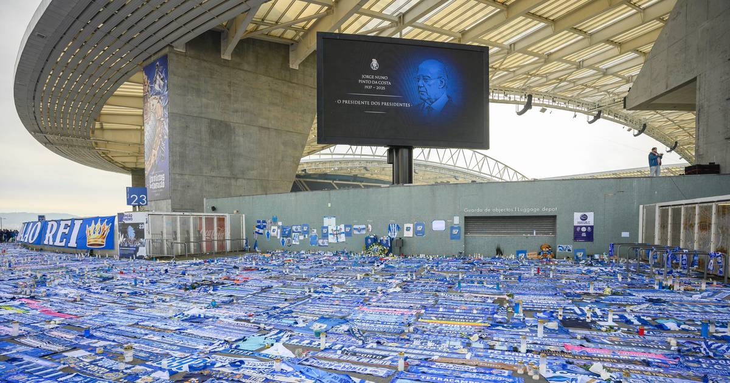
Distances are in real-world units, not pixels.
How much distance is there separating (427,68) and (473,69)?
2.00m

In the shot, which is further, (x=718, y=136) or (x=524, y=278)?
(x=718, y=136)

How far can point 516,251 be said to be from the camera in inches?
562

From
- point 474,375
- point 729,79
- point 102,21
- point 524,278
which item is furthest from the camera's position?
point 102,21

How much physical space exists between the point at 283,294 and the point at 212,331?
8.79 feet

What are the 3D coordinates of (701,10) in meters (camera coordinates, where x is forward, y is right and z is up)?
(13.12, 11.35, 6.10)

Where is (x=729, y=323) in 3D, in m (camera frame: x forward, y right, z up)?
(5.12, 4.79, -1.74)

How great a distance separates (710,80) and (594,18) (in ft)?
36.3

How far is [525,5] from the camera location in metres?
19.5

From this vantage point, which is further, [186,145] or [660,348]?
[186,145]

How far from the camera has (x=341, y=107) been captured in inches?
590

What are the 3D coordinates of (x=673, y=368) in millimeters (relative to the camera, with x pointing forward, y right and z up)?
(3971, 3142, -1809)

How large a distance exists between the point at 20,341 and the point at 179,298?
283 centimetres

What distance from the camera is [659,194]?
12.9 metres

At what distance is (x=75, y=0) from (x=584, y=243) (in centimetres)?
2009

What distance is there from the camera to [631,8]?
68.0ft

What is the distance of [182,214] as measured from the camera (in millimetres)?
16953

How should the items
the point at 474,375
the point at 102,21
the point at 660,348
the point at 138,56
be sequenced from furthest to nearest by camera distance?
1. the point at 138,56
2. the point at 102,21
3. the point at 660,348
4. the point at 474,375

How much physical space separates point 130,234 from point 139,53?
982 cm

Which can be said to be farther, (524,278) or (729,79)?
(729,79)

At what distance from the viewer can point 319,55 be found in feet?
49.6

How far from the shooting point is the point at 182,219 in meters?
17.1

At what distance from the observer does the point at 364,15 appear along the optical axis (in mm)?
20766
